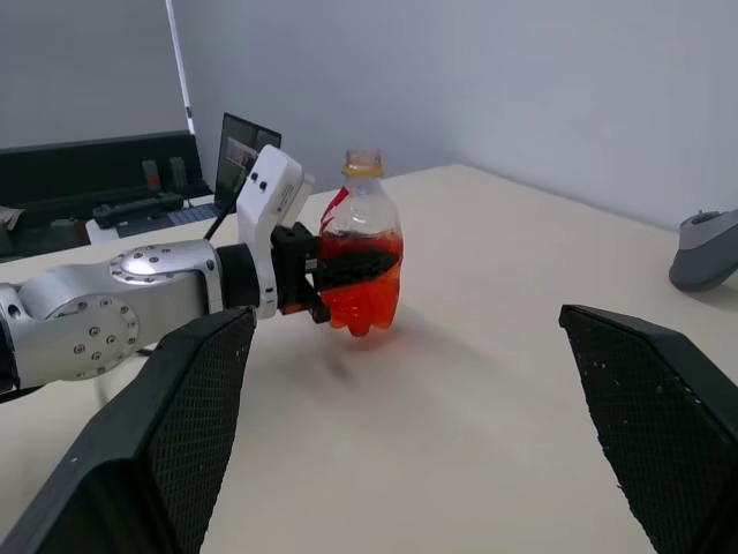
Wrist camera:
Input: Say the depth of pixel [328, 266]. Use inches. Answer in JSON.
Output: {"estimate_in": 13.6}
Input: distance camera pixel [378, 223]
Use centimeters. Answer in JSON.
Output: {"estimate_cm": 35.3}
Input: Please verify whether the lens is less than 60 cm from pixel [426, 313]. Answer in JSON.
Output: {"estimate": true}
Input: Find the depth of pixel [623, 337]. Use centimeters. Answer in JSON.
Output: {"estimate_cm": 7.9}
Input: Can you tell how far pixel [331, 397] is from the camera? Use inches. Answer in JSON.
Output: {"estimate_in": 14.1}
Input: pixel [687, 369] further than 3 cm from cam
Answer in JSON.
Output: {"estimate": true}
